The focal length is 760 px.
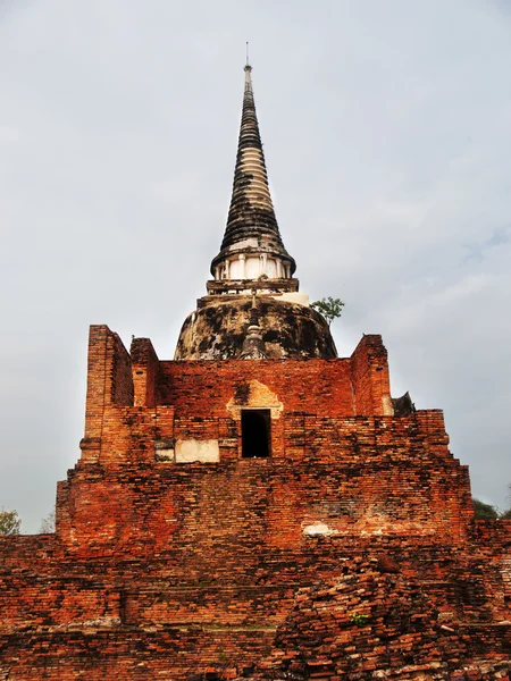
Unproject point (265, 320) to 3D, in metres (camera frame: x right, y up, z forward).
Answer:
(0.26, 0.53, 20.17)

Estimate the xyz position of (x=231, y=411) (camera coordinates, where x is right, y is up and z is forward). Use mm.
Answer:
(-478, -1391, 14961)

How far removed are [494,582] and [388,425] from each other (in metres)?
3.10

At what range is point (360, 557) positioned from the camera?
1129 centimetres

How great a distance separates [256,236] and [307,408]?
30.0 ft

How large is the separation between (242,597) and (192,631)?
0.98 metres

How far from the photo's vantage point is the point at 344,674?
28.7 ft

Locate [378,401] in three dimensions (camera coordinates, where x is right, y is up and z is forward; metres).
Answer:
(2.42, -1.20, 15.02)

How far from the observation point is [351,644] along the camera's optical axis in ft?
29.9

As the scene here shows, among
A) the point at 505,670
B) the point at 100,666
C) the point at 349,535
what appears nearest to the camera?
the point at 505,670

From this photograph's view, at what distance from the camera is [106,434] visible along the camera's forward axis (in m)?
13.5

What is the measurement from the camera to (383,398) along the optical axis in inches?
590

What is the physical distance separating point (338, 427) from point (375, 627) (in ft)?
15.4

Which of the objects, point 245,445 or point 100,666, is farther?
point 245,445

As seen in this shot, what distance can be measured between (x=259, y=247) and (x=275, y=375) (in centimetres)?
799

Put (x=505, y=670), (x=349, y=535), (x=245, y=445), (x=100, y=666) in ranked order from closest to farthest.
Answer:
1. (x=505, y=670)
2. (x=100, y=666)
3. (x=349, y=535)
4. (x=245, y=445)

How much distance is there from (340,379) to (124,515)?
6.38 m

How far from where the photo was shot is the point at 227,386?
16.9m

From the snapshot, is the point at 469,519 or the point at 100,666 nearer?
the point at 100,666

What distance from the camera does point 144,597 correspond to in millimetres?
11609

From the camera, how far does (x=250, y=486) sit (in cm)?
1283

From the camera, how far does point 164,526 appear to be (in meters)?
12.5
